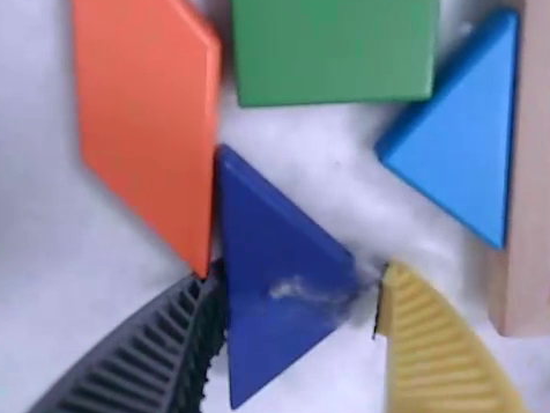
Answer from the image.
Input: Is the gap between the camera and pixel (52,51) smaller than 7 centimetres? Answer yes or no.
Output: no
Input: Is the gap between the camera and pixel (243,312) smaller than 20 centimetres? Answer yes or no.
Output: yes
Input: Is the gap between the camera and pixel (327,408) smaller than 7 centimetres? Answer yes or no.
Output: no
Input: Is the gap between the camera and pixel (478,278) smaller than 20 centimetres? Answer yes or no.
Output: yes
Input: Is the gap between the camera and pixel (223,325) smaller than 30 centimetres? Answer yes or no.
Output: yes
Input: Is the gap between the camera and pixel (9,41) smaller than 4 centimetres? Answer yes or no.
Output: no
